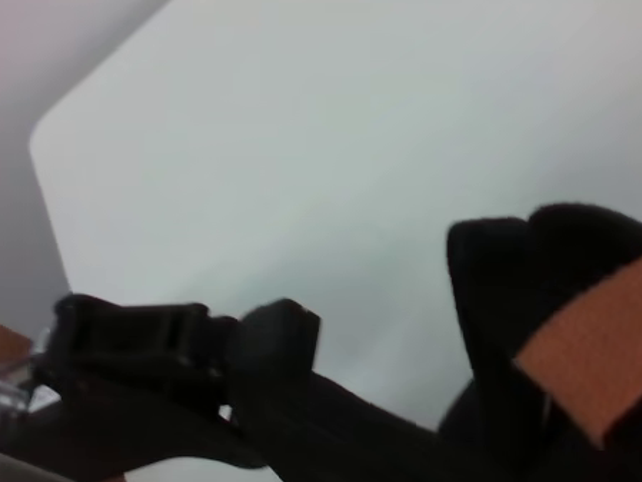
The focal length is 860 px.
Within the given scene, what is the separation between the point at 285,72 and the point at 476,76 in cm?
14.5

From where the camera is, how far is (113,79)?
2.215ft

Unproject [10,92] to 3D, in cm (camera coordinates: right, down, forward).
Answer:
(-25.1, -12.1, 73.3)

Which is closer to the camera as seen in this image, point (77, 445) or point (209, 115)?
point (77, 445)

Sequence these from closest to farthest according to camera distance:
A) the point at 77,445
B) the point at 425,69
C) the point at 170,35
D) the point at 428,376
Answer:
the point at 77,445 → the point at 428,376 → the point at 425,69 → the point at 170,35

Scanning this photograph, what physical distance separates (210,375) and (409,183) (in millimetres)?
256

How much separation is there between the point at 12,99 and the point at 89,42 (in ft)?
0.264

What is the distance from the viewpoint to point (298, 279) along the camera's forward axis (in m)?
0.468

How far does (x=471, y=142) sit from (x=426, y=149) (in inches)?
1.03

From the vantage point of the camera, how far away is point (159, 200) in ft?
1.871

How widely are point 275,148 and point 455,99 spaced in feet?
0.396

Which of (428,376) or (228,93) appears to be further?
(228,93)

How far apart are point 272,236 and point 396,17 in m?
0.156

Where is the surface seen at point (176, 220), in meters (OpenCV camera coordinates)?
(-0.090, -0.012, 0.551)

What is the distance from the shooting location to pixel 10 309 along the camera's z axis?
89.0cm

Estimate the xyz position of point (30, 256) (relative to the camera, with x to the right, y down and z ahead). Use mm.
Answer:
(-276, 15, 853)

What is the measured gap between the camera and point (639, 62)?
16.28 inches

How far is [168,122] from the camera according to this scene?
1.999ft

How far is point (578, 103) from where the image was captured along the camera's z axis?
1.384 feet

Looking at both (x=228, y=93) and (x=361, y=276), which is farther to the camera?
(x=228, y=93)

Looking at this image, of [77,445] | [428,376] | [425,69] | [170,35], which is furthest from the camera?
[170,35]

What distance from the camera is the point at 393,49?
516 mm

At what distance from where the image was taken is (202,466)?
44.1 cm
